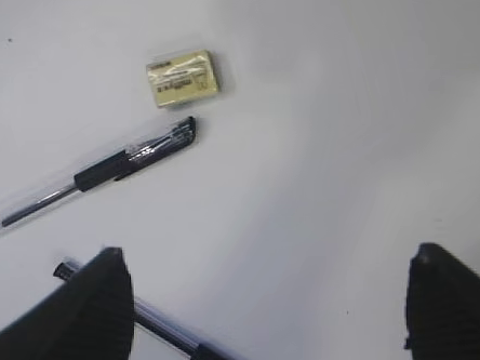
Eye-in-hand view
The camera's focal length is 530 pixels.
<question>Does the eraser at (184, 79) measure wider than 0.01 m across? Reply YES or NO.</question>
<answer>YES</answer>
